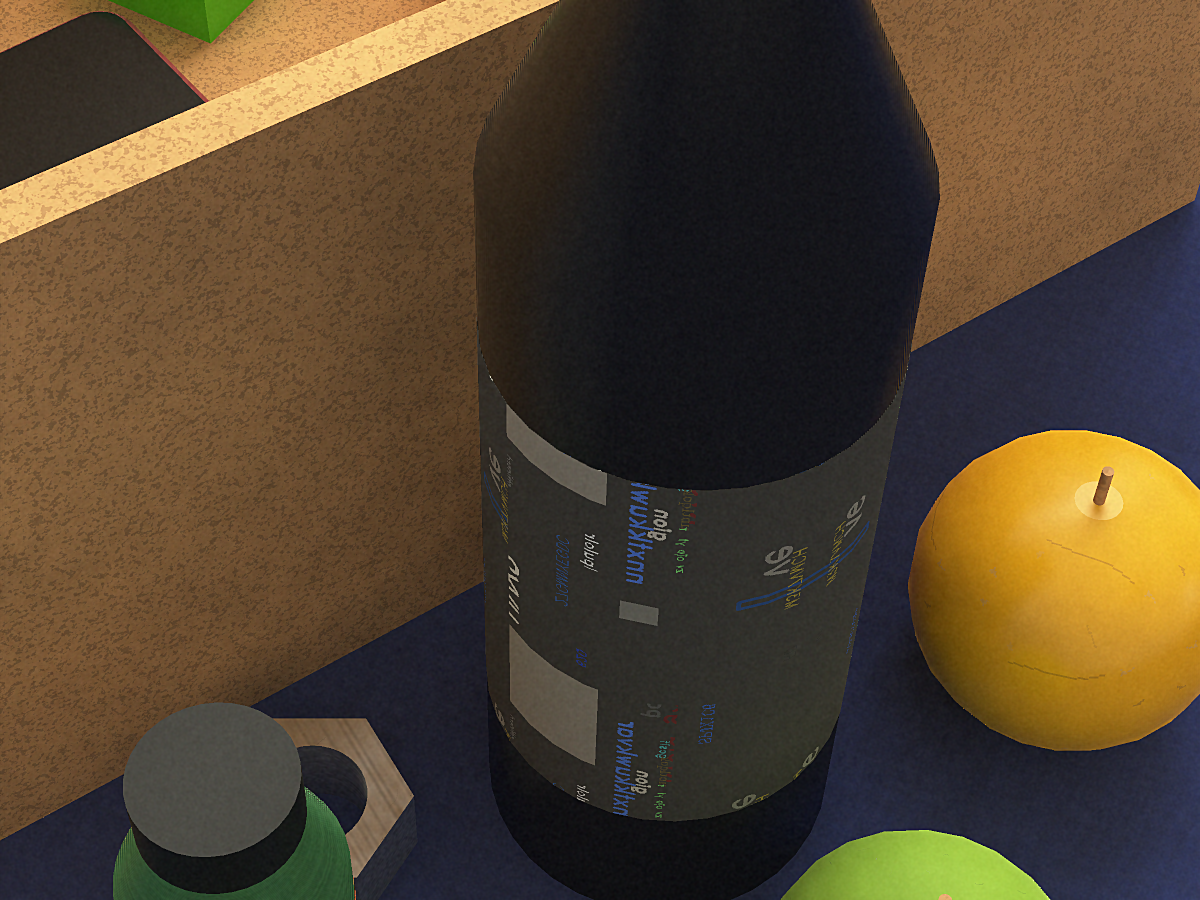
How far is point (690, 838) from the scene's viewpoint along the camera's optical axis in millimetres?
478

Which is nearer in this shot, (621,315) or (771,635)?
(621,315)

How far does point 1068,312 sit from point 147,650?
0.261 m

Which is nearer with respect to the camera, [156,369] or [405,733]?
[156,369]

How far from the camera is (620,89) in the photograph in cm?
34.3

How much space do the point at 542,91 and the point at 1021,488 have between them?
183 mm

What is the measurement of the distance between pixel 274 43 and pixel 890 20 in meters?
0.231

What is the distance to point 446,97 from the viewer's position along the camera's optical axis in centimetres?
43.0

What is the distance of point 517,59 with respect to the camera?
0.434 metres

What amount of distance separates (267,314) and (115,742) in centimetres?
12.1

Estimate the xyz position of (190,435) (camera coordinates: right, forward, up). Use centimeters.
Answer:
(-7.9, 45.3, 0.3)

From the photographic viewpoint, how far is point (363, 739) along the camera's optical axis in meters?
0.504

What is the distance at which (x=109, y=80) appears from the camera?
64.3 centimetres

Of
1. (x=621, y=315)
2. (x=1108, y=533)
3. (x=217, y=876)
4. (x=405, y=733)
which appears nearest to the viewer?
(x=621, y=315)

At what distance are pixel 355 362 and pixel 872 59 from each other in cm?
15.3

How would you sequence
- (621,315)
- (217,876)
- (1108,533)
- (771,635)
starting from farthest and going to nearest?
(1108,533) → (771,635) → (217,876) → (621,315)

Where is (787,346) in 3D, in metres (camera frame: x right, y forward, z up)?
(0.029, 0.360, 0.016)

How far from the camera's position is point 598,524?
0.399 metres

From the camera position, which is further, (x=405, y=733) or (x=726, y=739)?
(x=405, y=733)

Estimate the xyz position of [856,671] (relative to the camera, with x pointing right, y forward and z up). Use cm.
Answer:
(6.0, 54.2, -5.1)

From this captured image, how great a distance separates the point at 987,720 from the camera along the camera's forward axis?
50.9 cm

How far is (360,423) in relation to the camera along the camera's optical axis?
1.585 ft

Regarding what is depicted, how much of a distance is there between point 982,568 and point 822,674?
2.30 inches
